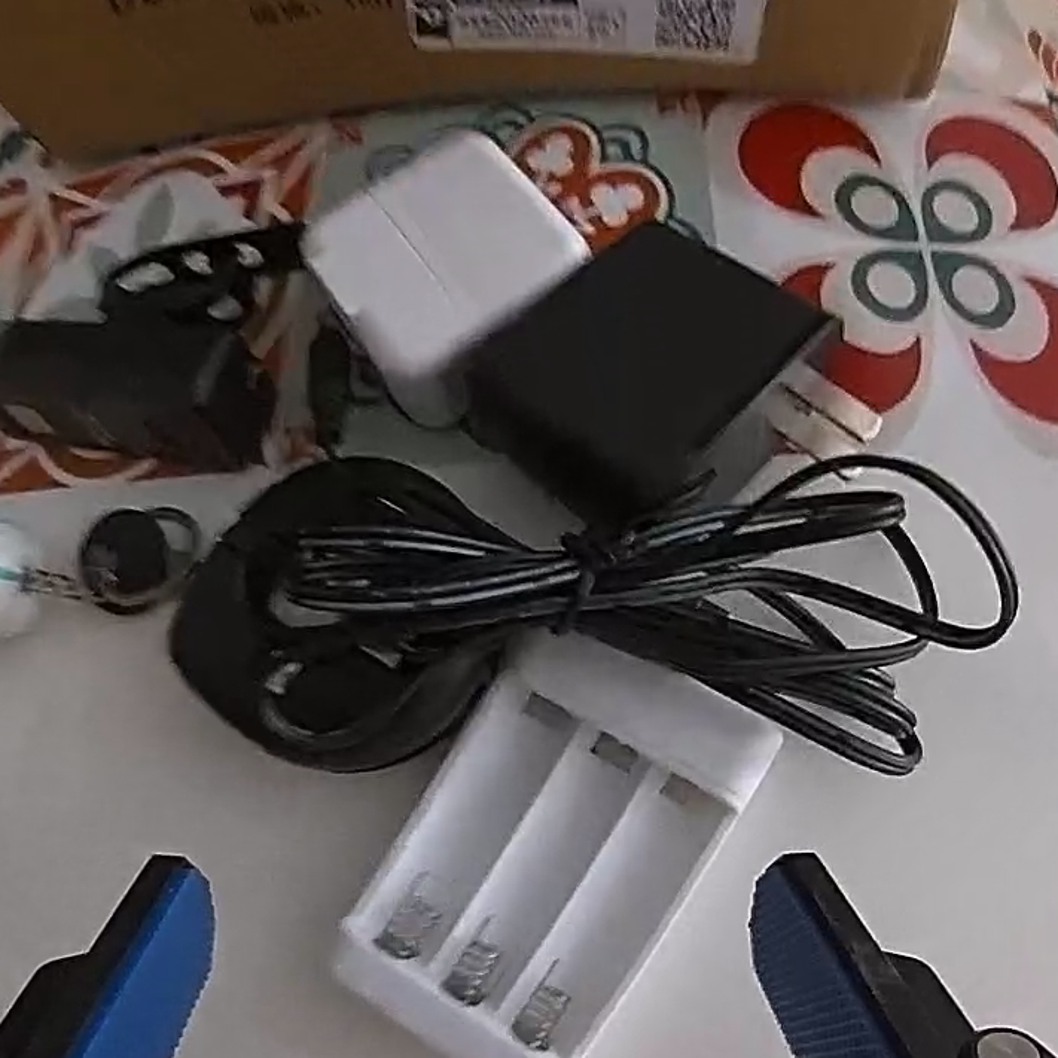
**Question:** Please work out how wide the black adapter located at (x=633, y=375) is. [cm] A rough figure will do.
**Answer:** 5 cm

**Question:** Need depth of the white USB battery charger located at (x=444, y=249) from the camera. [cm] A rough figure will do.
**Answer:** 16 cm

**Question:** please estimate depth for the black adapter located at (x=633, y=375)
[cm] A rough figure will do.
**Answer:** 14 cm

